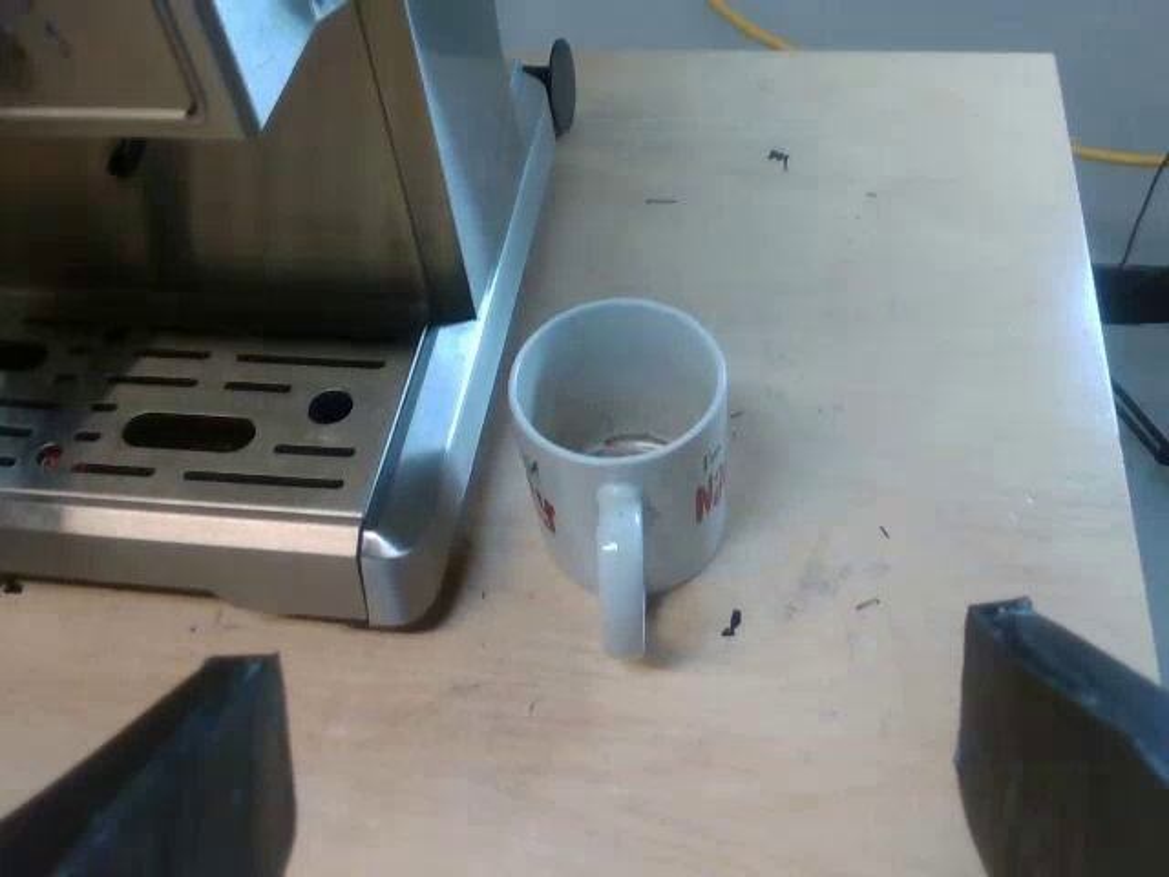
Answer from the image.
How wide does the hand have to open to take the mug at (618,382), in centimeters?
7.5 centimeters

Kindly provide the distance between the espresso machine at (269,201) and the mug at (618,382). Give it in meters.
0.159 meters

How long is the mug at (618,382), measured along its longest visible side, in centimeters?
13.6 centimeters

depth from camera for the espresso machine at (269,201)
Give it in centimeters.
45.5 centimeters

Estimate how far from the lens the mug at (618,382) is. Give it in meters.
0.463 meters

